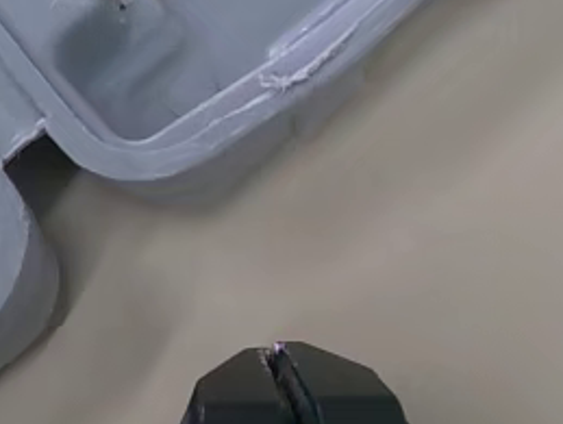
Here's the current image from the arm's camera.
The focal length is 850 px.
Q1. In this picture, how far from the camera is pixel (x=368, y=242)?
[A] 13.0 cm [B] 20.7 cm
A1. [A]

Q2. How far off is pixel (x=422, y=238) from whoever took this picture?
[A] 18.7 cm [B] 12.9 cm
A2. [B]

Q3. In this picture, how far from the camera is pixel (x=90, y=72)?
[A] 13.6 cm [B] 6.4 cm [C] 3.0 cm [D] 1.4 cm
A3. [A]

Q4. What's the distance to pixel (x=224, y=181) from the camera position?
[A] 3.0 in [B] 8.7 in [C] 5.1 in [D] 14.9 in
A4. [C]

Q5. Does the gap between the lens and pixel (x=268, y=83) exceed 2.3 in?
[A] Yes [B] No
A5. [A]

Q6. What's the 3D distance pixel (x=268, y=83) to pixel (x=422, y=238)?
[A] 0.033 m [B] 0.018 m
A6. [A]

